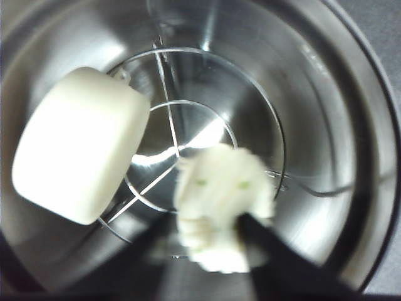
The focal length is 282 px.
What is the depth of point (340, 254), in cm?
12.6
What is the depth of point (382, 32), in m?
0.211
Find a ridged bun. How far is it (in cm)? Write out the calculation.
Position in the image: (222, 207)
Endpoints: (217, 271), (229, 145)
Apparent size = √((229 - 217)² + (271 - 145)²) = 127 px
True size ≈ 5.1 cm
Distance from the camera = focal length × true size / apparent size = 282 × 5.1 / 127 = 11.3 cm
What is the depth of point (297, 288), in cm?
6.8
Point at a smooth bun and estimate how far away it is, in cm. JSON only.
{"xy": [78, 144], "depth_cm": 9.9}
